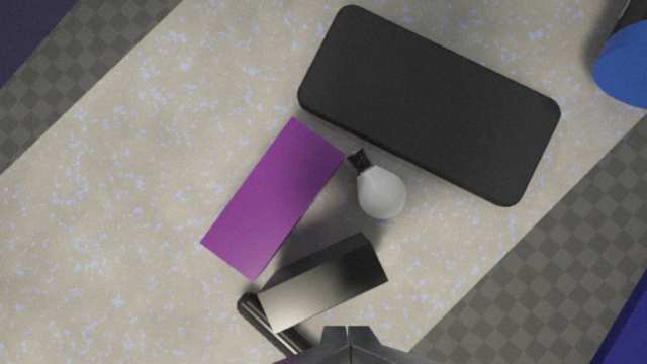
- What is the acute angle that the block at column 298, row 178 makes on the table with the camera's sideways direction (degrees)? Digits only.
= 54
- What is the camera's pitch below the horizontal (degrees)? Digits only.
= 87
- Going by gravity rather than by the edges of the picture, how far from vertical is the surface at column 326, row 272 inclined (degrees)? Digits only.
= 90
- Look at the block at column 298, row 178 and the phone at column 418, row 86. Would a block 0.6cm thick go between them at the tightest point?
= Yes
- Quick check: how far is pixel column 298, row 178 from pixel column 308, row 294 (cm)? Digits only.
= 6.4
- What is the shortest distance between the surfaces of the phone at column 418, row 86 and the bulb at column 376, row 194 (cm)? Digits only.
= 0.9
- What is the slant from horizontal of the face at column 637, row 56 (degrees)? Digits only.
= 90
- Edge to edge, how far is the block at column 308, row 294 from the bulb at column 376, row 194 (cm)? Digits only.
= 1.2
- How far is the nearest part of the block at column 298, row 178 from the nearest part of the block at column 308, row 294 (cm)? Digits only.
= 0.6
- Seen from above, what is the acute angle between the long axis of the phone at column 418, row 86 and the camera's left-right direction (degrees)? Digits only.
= 27
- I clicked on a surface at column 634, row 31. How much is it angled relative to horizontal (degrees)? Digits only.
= 73
